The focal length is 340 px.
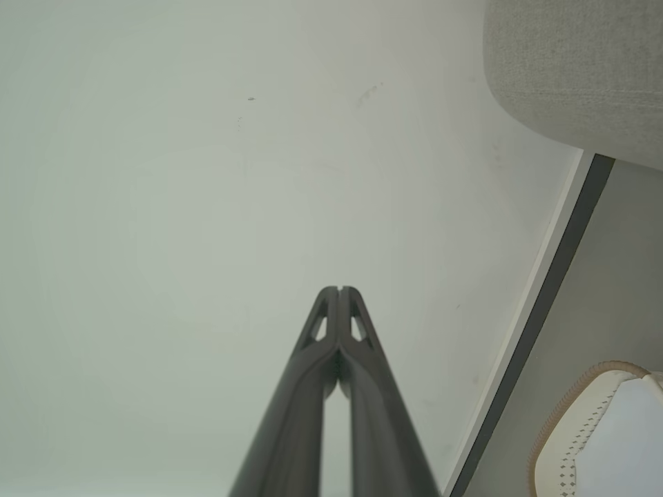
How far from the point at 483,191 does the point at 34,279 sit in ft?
2.613

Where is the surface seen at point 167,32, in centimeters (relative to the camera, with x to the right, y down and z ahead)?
(-21.7, -28.5, 46.2)

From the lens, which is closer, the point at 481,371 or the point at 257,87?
the point at 257,87

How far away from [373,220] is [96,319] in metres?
0.550

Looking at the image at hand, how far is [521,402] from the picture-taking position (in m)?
0.727

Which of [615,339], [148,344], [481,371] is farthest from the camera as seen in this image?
[481,371]

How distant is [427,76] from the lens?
49.7cm

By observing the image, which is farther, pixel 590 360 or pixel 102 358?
pixel 102 358

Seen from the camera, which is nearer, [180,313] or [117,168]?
[117,168]

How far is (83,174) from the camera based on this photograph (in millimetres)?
527

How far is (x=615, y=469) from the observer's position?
0.403m

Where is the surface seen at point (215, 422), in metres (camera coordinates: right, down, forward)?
(-0.271, 0.404, 0.759)

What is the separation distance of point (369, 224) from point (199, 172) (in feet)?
0.926

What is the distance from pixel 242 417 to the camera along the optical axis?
2.489 feet

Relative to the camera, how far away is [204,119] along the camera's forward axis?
50.7 centimetres

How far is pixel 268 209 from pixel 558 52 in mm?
430

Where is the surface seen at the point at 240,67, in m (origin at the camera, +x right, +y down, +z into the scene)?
(-0.125, -0.249, 0.483)

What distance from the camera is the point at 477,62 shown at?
0.492 meters

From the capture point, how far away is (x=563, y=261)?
0.626m

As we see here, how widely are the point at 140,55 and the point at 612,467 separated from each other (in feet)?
2.802

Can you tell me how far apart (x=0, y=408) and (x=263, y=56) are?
36.22 inches

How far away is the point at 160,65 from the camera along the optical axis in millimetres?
478

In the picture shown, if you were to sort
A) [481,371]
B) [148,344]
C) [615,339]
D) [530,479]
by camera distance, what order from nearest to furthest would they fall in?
[530,479] < [615,339] < [148,344] < [481,371]
